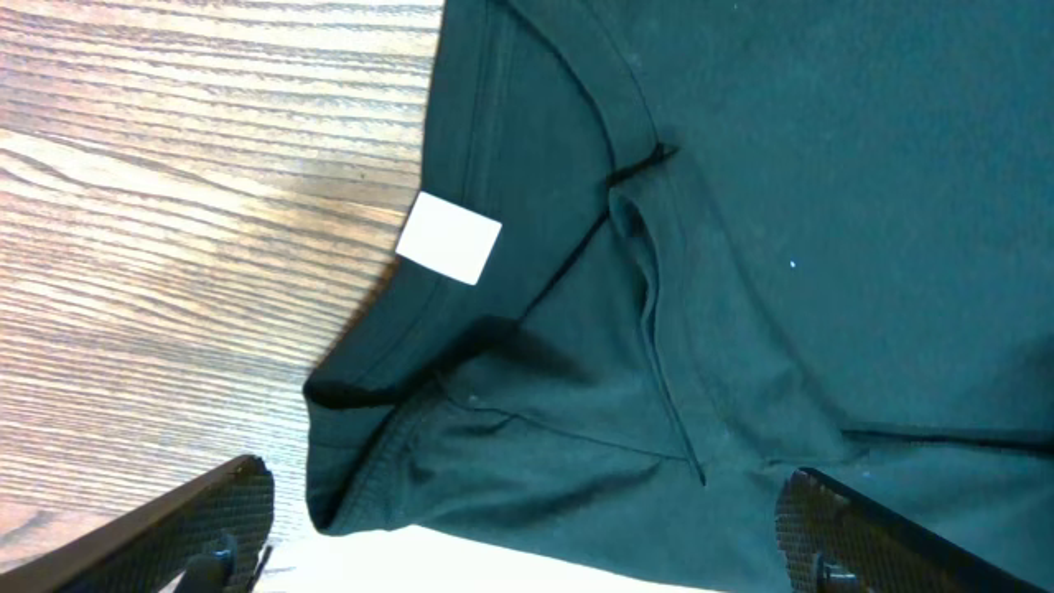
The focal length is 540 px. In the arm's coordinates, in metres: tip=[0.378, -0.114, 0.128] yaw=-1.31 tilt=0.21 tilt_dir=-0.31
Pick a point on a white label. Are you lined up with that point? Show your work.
White label: pixel (448, 238)
Going straight down, the gripper lands at: (490, 288)
Offset right in the picture ≈ -0.017 m
Offset up in the picture ≈ 0.022 m
Picture right, in the arm's axes = (cos(yaw), sin(yaw)) = (cos(-1.31), sin(-1.31)) = (0.258, -0.966)
Picture up, in the arm's axes = (-sin(yaw), cos(yaw)) = (0.966, 0.258)
Move = offset right × picture right + offset up × picture up = -0.017 × (0.258, -0.966) + 0.022 × (0.966, 0.258) = (0.017, 0.022) m
Goal = tip + move = (0.378, -0.114) + (0.017, 0.022) = (0.395, -0.092) m
Length of the move = √(0.017² + 0.022²) = 0.028 m
Lined up (within 0.02 m)? 0.028 ≥ 0.02, so no
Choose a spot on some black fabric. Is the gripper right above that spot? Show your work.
Black fabric: pixel (755, 310)
Going straight down, the gripper lands at: (490, 288)
Offset right in the picture ≈ 0.117 m
Offset up in the picture ≈ -0.012 m
Picture right, in the arm's axes = (cos(yaw), sin(yaw)) = (cos(-1.31), sin(-1.31)) = (0.258, -0.966)
Picture up, in the arm's axes = (-sin(yaw), cos(yaw)) = (0.966, 0.258)
Move = offset right × picture right + offset up × picture up = 0.117 × (0.258, -0.966) + (-0.012) × (0.966, 0.258) = (0.019, -0.116) m
Goal = tip + move = (0.378, -0.114) + (0.019, -0.116) = (0.397, -0.230) m
Length of the move = √(0.019² + (-0.116)²) = 0.118 m
Lined up (within 0.02 m)? 0.118 ≥ 0.02, so no
